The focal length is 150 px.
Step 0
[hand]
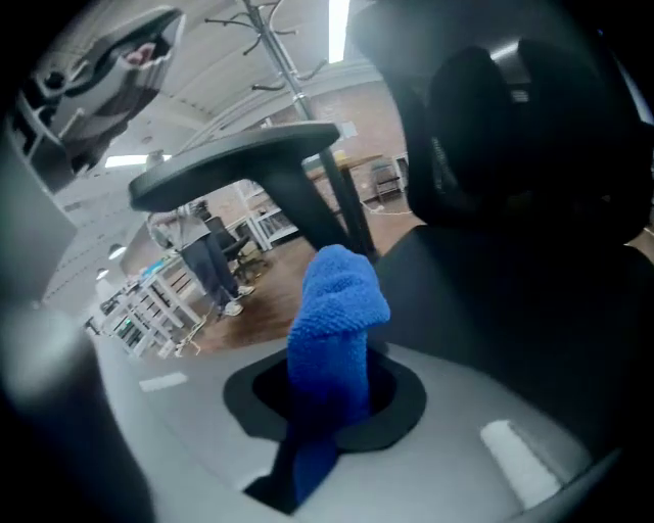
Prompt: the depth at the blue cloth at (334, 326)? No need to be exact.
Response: 0.07 metres

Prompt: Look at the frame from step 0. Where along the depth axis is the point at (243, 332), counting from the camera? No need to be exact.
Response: 1.08 metres

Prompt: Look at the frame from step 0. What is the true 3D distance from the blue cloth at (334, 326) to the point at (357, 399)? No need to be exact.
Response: 0.05 metres

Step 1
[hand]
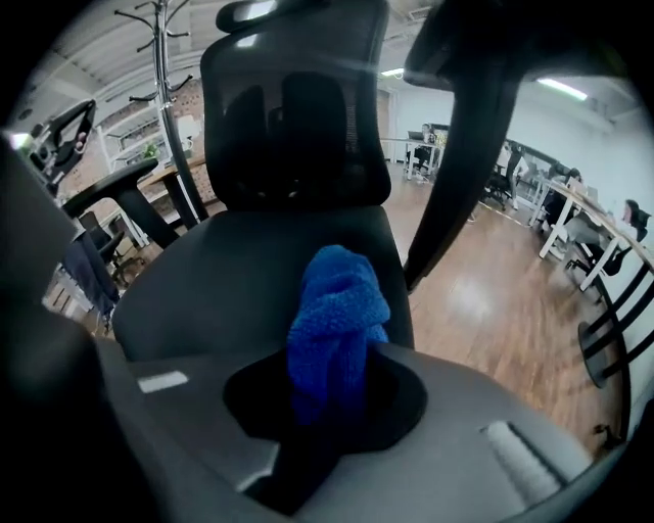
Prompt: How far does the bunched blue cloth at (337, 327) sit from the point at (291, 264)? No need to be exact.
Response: 0.17 metres

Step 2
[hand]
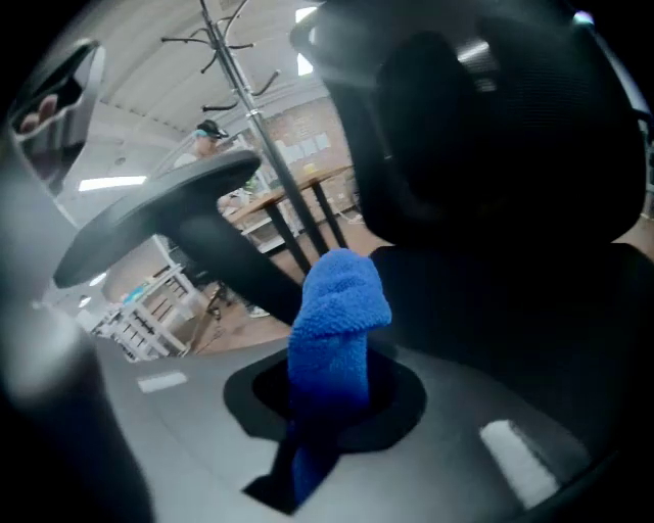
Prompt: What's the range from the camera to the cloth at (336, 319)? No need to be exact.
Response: 0.07 metres

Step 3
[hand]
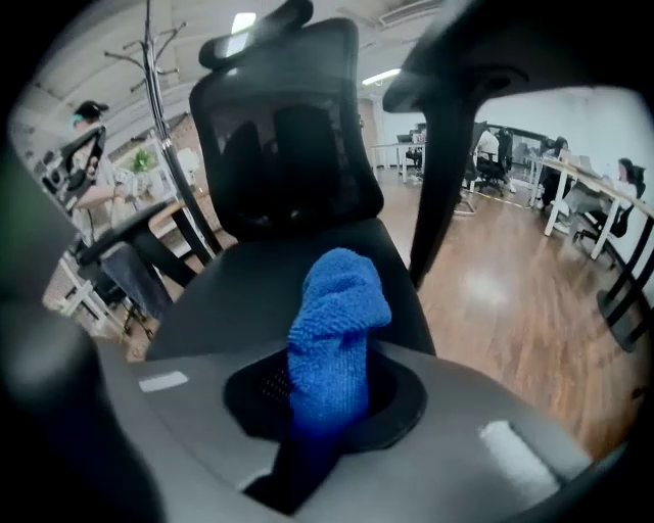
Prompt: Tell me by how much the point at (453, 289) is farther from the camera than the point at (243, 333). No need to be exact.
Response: 0.55 metres

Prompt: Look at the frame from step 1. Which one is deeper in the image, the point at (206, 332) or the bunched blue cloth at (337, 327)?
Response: the point at (206, 332)

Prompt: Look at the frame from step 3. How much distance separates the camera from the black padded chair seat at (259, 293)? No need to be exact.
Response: 0.25 metres

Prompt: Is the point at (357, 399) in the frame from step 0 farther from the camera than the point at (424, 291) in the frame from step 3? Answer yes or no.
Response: no

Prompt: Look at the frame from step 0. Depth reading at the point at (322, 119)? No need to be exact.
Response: 2.19 metres

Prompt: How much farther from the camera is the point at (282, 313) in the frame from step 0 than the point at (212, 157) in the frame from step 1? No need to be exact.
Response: 0.81 metres

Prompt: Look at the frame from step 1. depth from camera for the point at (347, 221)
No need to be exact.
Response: 0.30 metres

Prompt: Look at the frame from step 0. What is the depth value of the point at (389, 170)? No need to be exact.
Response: 2.40 metres

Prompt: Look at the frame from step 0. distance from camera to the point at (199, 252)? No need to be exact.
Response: 1.12 metres

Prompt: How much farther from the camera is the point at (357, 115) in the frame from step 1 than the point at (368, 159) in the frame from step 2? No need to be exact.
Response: 0.03 metres

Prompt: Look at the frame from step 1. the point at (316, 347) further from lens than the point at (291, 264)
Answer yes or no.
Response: no

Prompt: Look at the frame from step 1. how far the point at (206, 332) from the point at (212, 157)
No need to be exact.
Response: 0.41 metres

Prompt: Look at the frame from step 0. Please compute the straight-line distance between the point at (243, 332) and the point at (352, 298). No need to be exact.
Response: 1.36 metres

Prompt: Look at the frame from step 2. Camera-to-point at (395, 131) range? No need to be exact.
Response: 0.15 metres

